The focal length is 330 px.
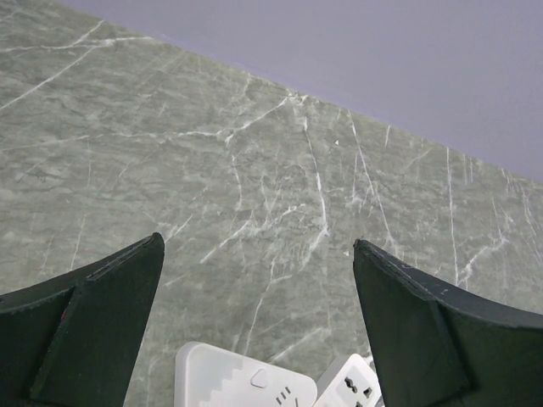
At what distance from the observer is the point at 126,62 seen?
0.46 m

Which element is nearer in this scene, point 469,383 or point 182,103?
point 469,383

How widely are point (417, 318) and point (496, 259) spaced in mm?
603

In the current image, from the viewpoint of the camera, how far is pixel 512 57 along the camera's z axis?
51.2cm

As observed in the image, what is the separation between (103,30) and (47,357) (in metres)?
0.52

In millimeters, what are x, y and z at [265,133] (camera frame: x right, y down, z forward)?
(-6, -107, 495)

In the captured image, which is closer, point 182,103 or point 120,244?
point 120,244

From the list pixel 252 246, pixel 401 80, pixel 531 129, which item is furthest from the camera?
pixel 531 129

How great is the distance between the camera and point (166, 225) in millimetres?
367

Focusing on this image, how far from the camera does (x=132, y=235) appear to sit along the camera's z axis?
1.139 feet

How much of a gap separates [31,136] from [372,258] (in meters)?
0.39

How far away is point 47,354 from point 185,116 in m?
0.41

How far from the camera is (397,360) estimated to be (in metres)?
0.10

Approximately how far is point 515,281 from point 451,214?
0.15 m

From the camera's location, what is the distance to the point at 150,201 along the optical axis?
0.37 m

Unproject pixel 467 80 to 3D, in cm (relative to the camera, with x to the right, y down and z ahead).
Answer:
(33.1, -20.9, 55.0)

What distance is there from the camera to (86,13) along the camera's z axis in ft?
1.55

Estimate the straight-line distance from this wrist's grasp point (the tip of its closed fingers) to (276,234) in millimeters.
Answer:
268

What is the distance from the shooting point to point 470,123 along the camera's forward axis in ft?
2.07

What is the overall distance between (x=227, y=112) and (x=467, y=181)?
0.48 meters

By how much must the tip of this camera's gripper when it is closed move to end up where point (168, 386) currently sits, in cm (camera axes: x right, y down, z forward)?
(-8.6, 14.4, 14.6)

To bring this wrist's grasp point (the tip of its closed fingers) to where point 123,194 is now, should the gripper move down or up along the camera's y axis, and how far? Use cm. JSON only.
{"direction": "up", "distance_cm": 3.0}

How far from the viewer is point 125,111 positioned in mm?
418

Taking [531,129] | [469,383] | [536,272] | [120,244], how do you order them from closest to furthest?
1. [469,383]
2. [120,244]
3. [536,272]
4. [531,129]

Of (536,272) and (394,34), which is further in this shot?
(536,272)

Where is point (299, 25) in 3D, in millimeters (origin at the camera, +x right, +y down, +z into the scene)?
(42, -263, 483)

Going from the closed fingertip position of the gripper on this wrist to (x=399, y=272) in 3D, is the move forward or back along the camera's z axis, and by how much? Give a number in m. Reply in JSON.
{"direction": "back", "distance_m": 0.048}
